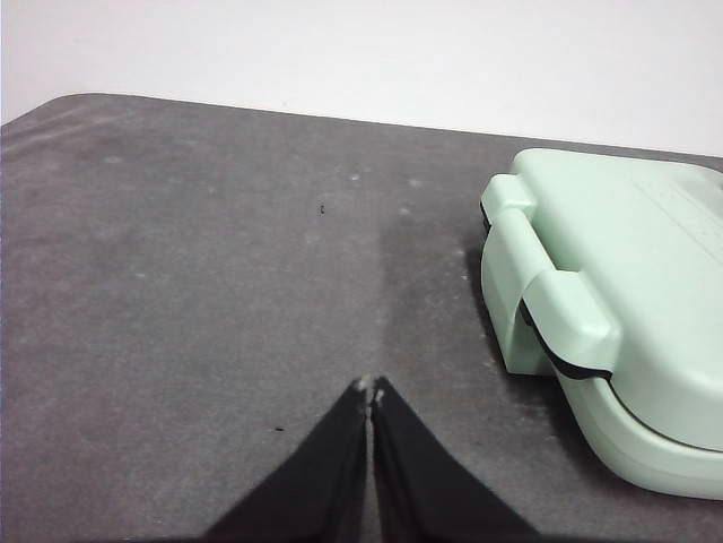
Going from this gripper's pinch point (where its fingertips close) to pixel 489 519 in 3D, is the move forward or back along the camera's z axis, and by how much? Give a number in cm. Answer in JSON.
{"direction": "back", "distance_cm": 5.5}

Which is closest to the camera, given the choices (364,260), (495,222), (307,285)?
(495,222)

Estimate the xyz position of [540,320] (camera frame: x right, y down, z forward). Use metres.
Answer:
(0.081, 0.023, 0.244)

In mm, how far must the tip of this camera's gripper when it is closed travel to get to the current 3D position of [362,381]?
166

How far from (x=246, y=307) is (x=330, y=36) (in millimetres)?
443

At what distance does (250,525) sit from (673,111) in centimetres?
80.1

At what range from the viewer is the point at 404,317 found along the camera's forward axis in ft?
1.112

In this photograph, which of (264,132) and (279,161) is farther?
(264,132)

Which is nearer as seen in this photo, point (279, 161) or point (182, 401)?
point (182, 401)

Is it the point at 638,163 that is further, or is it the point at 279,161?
the point at 279,161

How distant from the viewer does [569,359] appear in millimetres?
225

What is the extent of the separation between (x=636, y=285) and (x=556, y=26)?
1.713 ft

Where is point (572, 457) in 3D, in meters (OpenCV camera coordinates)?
(0.101, 0.093, 0.257)

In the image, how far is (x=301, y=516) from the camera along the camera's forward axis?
70 millimetres

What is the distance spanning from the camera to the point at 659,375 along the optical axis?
0.196m

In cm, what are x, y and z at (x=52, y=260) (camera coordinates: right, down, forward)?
(-21.5, -0.8, 34.9)

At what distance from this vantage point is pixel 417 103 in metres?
0.687

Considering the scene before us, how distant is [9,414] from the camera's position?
244 millimetres

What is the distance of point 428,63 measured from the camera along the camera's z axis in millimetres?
660

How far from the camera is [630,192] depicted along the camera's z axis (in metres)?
0.328

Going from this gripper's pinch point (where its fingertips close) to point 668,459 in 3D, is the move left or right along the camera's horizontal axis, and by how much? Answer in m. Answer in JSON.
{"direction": "right", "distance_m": 0.118}

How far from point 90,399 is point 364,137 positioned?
0.462 metres

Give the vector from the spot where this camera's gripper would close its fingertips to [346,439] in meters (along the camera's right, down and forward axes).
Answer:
(-0.005, -0.001, -0.034)

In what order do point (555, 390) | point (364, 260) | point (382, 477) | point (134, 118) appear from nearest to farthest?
point (382, 477)
point (555, 390)
point (364, 260)
point (134, 118)

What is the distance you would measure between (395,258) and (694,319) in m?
0.221

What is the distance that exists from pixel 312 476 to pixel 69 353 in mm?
254

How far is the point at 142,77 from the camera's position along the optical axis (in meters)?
0.659
